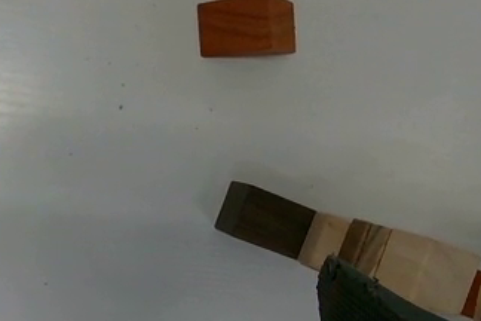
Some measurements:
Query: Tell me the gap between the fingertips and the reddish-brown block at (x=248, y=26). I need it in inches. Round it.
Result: 8
